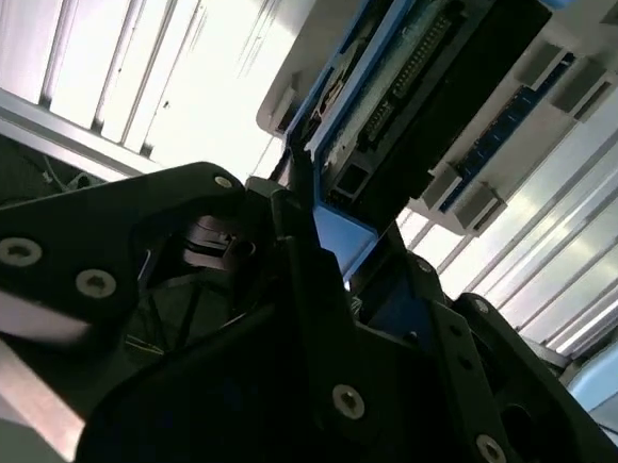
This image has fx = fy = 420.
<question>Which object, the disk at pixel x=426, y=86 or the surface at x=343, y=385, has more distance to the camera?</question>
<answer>The disk at pixel x=426, y=86</answer>
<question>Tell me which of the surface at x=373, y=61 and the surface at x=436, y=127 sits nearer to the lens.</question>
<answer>The surface at x=436, y=127</answer>
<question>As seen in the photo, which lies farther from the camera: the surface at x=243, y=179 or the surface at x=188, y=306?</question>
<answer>The surface at x=188, y=306</answer>
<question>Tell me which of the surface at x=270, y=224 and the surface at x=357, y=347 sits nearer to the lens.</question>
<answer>The surface at x=357, y=347</answer>
